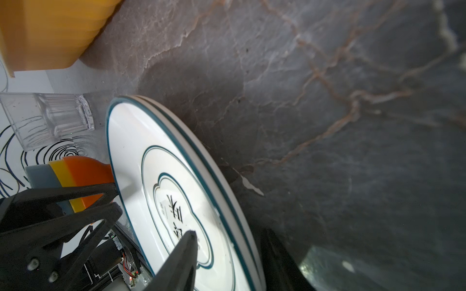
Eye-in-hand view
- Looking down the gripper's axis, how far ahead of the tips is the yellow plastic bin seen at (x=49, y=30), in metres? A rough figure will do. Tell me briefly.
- 0.09 m forward.
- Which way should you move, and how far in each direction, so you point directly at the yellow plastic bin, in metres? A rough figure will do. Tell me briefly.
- Just 0.13 m left and 0.10 m up.
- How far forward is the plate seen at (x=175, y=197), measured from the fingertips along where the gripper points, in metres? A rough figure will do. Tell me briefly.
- 0.05 m from the fingertips.
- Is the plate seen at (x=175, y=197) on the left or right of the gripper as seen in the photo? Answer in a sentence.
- That's left.
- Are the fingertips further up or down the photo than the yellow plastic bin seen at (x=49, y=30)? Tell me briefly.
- The fingertips are further down in the photo.
